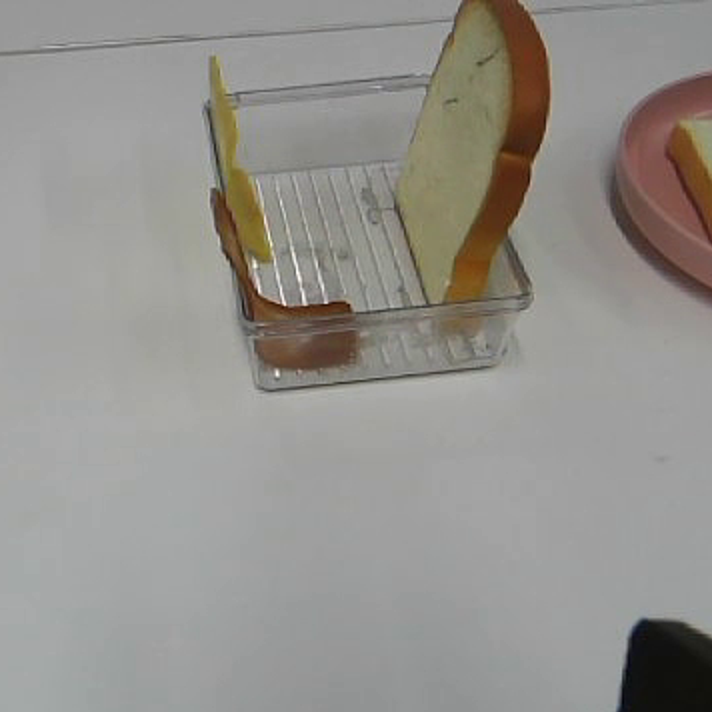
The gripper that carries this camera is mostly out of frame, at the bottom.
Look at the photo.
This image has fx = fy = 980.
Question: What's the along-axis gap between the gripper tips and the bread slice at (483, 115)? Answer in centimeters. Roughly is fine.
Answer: 36 cm

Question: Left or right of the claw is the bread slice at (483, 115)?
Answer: Right

